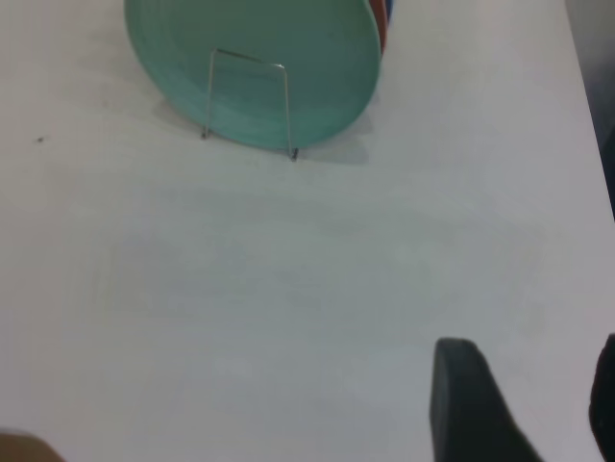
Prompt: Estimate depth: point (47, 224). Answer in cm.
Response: About 49 cm.

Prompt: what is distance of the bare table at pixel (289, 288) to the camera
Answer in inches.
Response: Maybe 19 in.

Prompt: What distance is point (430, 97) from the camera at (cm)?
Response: 60 cm, roughly.

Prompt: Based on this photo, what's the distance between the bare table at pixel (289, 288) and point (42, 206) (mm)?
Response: It's about 220 mm.

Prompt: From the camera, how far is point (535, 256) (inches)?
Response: About 20 in.

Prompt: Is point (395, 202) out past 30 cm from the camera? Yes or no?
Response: Yes.

